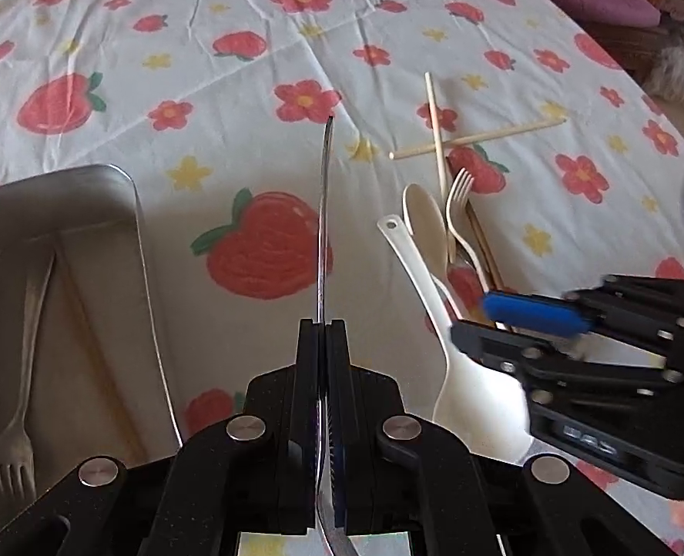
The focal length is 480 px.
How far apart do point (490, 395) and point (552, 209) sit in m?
0.178

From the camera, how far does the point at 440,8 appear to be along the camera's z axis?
1.575 feet

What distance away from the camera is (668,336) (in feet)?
0.591

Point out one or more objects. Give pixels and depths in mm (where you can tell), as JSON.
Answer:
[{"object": "metal spoon", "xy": [324, 217]}, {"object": "metal fork", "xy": [18, 433], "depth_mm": 199}]

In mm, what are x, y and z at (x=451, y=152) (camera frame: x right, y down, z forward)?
(87, -96, 356)

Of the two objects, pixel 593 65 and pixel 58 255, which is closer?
pixel 58 255

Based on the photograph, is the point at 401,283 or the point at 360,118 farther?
the point at 360,118

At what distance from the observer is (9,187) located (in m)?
0.221

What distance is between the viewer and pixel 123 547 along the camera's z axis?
0.061 m

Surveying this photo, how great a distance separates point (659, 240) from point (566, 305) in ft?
0.705

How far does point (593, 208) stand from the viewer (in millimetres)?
350

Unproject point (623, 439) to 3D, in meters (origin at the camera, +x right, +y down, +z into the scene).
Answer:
(0.096, 0.058, 0.135)

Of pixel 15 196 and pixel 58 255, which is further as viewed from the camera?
pixel 58 255

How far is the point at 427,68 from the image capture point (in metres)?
0.409

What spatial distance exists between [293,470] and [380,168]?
0.933 feet

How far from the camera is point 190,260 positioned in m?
0.277

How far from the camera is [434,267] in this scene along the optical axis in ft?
0.965

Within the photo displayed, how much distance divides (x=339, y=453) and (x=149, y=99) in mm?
348
